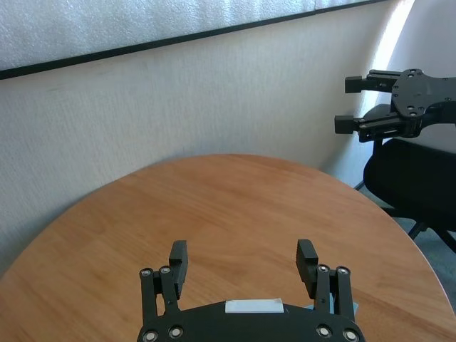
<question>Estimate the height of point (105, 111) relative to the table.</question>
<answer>14.4 centimeters</answer>
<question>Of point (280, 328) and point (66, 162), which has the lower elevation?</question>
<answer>Point (66, 162)</answer>
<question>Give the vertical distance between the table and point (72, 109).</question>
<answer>16.5 centimeters</answer>
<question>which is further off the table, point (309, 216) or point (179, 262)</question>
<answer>Point (179, 262)</answer>
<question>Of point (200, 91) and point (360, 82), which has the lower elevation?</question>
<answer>Point (200, 91)</answer>
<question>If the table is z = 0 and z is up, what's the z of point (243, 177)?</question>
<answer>0.0 centimeters</answer>
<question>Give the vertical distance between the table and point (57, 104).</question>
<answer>18.0 centimeters</answer>
